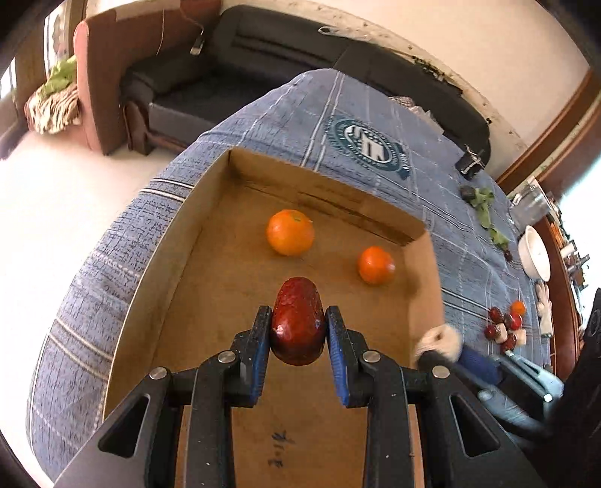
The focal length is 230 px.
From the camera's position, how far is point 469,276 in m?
0.259

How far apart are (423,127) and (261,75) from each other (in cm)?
96.3

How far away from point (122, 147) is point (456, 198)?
1646 millimetres

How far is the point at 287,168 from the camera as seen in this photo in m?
0.182

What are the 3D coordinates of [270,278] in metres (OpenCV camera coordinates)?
(-0.021, 0.019, 0.163)

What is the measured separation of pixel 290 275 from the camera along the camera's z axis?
0.170 meters

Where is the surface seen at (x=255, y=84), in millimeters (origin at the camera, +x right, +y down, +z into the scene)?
(-238, -917, 1005)

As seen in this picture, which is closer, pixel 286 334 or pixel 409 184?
pixel 286 334

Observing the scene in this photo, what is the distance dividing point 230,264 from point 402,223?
6.33 inches

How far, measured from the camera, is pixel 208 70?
929 mm

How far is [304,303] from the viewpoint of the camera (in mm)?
111

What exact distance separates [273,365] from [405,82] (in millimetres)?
1353

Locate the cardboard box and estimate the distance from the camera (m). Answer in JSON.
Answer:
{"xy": [210, 210], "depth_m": 0.168}

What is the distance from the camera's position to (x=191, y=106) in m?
0.788

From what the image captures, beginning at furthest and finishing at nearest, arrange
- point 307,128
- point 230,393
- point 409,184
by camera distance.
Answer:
1. point 409,184
2. point 307,128
3. point 230,393

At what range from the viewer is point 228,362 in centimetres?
7.4

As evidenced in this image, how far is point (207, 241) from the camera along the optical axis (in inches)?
6.33

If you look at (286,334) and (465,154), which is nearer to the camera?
(286,334)
